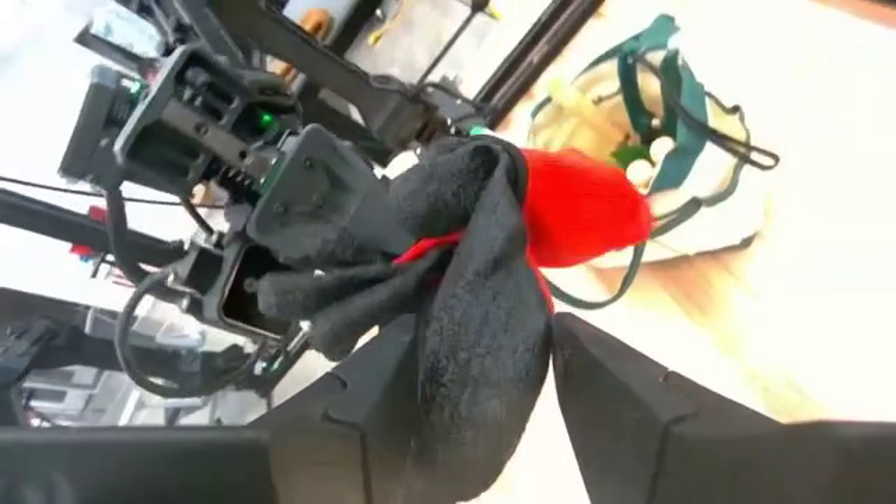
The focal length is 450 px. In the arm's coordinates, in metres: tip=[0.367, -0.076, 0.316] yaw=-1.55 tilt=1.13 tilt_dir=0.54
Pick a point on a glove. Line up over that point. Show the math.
Glove: pixel (475, 367)
Going straight down, the gripper lands at: (487, 331)
Offset right in the image: about 0.002 m
Offset up in the image: about -0.010 m
Image right, in the arm's axes = (cos(yaw), sin(yaw)) = (cos(-1.55), sin(-1.55)) = (0.021, -1.000)
Image up, in the arm's axes = (-sin(yaw), cos(yaw)) = (1.000, 0.021)
Move = offset right * image right + offset up * image up = 0.002 * (0.021, -1.000) + (-0.010) * (1.000, 0.021) = (-0.010, -0.002) m
Target = tip + move = (0.367, -0.076) + (-0.010, -0.002) = (0.357, -0.078) m
Distance to move = sqrt((-0.010)^2 + (-0.002)^2) = 0.010 m
Lined up to begin with (within 0.02 m)? 0.010 < 0.02, so yes
